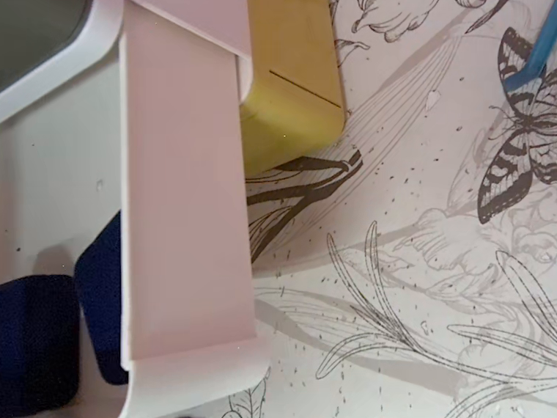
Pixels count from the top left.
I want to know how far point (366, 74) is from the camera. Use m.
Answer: It's roughly 0.281 m from the lens.
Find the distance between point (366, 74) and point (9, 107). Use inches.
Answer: They're about 6.5 in apart.
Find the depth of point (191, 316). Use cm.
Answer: The camera is 18.7 cm from point (191, 316).
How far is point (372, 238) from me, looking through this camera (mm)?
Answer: 266 mm, roughly.
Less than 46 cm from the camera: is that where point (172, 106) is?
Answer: Yes
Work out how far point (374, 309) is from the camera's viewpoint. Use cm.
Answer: 26.1 cm.
